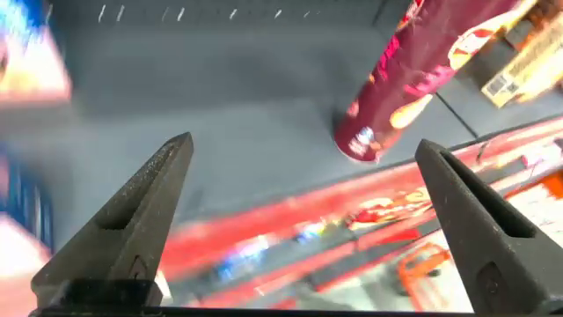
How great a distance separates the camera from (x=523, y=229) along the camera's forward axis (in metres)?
0.082

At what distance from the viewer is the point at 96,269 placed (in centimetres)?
6.7

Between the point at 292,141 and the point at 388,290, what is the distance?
3.396ft

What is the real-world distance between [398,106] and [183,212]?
21.5 centimetres

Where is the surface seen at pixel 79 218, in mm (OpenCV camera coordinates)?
(-155, 42, 220)

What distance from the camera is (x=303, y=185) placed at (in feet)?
0.925

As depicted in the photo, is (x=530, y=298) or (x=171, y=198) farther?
(x=171, y=198)

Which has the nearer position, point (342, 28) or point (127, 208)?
point (127, 208)

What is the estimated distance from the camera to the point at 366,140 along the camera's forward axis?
0.303 m

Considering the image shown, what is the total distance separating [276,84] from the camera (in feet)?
1.165

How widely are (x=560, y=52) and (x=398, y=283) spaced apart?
0.976 meters

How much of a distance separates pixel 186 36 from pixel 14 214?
276 millimetres

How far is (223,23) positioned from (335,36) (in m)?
0.174

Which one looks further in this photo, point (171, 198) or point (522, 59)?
point (522, 59)

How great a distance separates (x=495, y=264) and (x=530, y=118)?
535 millimetres

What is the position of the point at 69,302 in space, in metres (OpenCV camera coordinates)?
(-0.045, 0.029, 0.061)

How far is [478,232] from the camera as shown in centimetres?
8.8

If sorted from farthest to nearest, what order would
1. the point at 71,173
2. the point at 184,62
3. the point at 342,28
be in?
the point at 342,28 > the point at 184,62 > the point at 71,173

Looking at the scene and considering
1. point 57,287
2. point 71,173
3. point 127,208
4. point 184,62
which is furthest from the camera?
point 184,62

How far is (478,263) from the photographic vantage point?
0.283ft

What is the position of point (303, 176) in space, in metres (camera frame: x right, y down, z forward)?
(0.023, 0.012, 0.288)

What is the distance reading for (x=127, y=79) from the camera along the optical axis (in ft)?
0.998

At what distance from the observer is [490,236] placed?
0.269 ft
